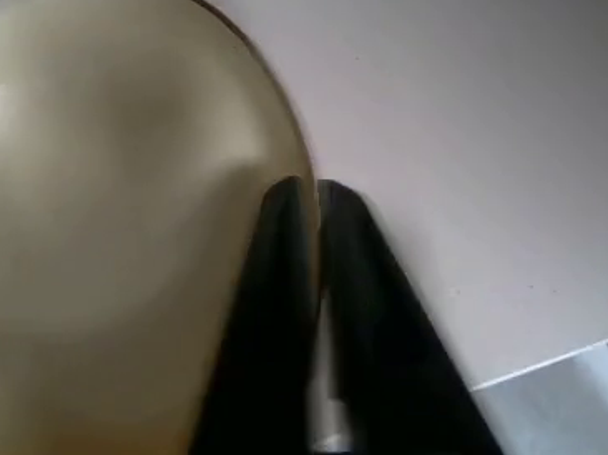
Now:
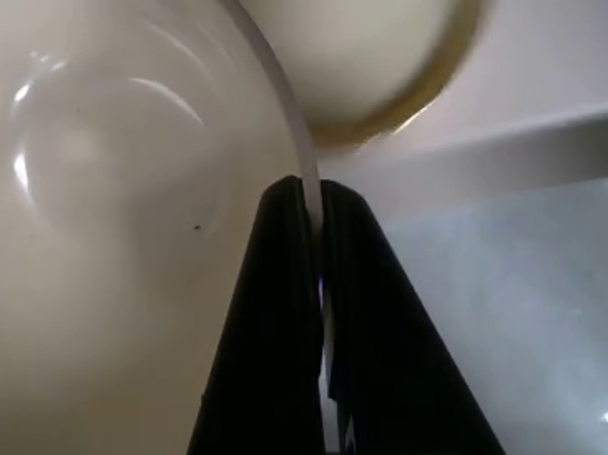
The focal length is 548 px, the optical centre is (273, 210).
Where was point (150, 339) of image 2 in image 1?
out of view
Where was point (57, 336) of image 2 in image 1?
out of view
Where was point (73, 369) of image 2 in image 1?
out of view
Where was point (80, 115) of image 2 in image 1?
out of view
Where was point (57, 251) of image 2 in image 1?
out of view
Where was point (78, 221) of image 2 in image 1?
out of view
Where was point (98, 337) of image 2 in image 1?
out of view
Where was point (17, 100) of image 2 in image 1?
out of view
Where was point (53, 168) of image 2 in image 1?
out of view
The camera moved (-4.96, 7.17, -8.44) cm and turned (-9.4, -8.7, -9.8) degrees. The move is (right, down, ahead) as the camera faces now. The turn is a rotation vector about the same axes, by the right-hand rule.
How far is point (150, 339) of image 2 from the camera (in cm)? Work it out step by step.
Match in image 1: out of view, so can't triangulate
Depth ≈ 17.9 cm
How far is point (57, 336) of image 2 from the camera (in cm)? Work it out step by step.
Match in image 1: out of view, so can't triangulate
Depth ≈ 18.3 cm
